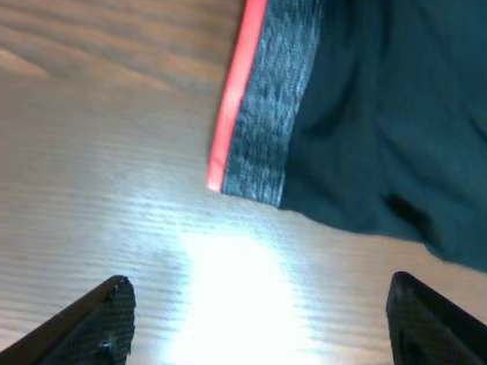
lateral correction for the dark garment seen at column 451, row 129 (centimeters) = 13 to the right
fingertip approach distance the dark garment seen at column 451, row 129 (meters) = 0.16
